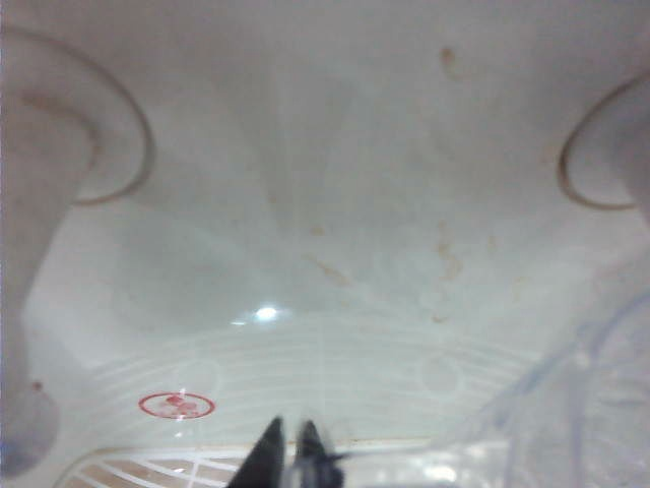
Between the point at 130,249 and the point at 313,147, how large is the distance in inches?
1.80

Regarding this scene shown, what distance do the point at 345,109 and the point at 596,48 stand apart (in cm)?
3.7

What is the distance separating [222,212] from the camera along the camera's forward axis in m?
0.089

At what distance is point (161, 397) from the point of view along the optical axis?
0.498 feet

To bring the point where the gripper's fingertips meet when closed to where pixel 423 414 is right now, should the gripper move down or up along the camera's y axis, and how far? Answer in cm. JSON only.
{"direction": "down", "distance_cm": 2.9}

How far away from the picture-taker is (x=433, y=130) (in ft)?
0.253

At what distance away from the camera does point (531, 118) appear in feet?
0.250

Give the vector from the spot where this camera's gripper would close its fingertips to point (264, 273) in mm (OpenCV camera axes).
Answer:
(-7, -31, 10)

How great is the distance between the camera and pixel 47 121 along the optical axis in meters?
0.070

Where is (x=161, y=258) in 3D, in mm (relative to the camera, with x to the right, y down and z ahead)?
(-37, 3, 99)

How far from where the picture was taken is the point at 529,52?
2.65 inches

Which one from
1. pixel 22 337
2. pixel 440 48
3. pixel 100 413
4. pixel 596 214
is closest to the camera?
pixel 440 48

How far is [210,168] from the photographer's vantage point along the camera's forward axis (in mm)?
81

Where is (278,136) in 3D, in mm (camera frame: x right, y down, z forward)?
(-9, -18, 77)

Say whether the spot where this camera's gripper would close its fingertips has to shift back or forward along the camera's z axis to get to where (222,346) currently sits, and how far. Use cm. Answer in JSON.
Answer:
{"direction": "forward", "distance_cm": 3.4}

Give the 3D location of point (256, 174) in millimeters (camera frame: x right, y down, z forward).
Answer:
(-14, -13, 82)

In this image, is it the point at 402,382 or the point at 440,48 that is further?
the point at 402,382

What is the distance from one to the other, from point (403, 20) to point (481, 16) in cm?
1.1

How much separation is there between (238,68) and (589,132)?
5.9 centimetres

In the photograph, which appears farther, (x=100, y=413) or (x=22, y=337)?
(x=100, y=413)

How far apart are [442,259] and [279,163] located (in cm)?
4.5

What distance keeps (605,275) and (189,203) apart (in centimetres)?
9.8

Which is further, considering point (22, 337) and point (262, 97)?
point (22, 337)

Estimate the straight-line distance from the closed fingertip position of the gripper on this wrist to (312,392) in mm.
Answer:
67

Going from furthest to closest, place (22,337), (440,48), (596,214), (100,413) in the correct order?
(100,413) → (22,337) → (596,214) → (440,48)

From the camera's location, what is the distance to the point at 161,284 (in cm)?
10.5

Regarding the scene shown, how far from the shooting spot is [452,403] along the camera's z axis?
17.7 cm
